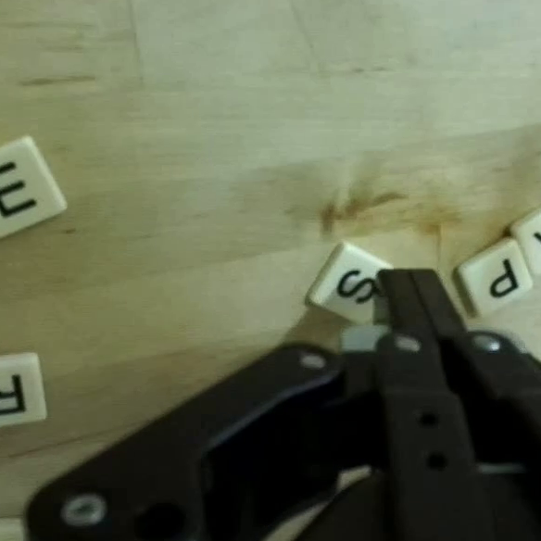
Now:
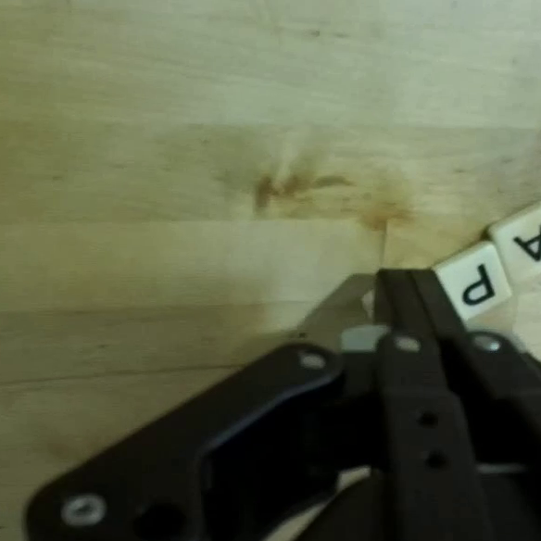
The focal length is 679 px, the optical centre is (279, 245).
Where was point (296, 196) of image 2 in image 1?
[358, 216]
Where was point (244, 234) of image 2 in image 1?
[315, 258]
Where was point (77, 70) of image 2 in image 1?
[155, 138]
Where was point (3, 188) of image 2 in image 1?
[100, 253]
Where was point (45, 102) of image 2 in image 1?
[130, 171]
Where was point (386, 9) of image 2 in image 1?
[417, 39]
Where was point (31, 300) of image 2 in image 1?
[135, 349]
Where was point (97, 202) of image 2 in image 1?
[184, 251]
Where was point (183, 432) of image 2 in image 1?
on the gripper
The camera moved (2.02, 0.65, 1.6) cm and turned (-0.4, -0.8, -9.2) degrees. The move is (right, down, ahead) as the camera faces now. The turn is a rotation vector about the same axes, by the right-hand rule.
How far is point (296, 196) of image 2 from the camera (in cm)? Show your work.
In image 1: (358, 216)
Lens distortion: small
With the camera's turn undone = (358, 216) rotated by (0.4, 0.8, 9.2) degrees = (372, 225)
Shift in x = 372 − 296 = 76 px
Pixels from centre = 372 − 279 = 93 px
Depth = (focal length × move right − pixels from centre × move ahead) ÷ shift = (679 × 2.02 − 93 × 1.6) ÷ 76 = (1371.58 − 148.8) ÷ 76 = 1222.78 ÷ 76 = 16.1 cm
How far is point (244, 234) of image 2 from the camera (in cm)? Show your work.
In image 1: (315, 258)
Lens distortion: small
With the camera's turn undone = (315, 258) rotated by (0.4, 0.8, 9.2) degrees = (322, 260)
Shift in x = 322 − 244 = 78 px
Pixels from centre = 322 − 279 = 43 px
Depth = (focal length × move right − pixels from centre × move ahead) ÷ shift = (679 × 2.02 − 43 × 1.6) ÷ 78 = (1371.58 − 68.8) ÷ 78 = 1302.78 ÷ 78 = 16.7 cm
